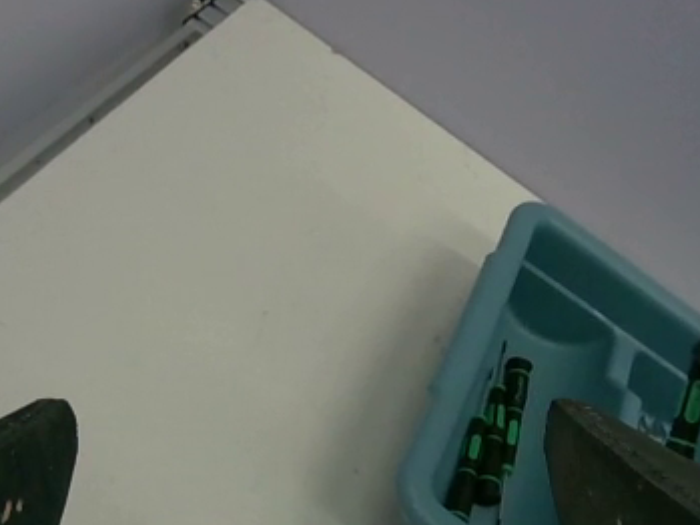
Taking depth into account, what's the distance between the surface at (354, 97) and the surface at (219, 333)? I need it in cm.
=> Roughly 30.5 cm in a straight line.
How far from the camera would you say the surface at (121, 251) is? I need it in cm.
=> Somewhere near 51.8 cm.
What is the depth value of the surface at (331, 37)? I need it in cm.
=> Somewhere near 75.5 cm.
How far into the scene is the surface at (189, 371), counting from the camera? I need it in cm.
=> 48.5 cm, roughly.
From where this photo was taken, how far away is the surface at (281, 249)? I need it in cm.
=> 58.0 cm, roughly.
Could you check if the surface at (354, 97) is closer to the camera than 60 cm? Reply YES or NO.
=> NO.
